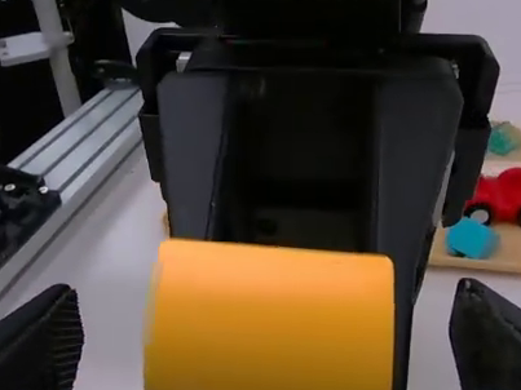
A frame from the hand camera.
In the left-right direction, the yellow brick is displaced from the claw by one millimetre right.
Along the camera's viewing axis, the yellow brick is sixty-two millimetres out.
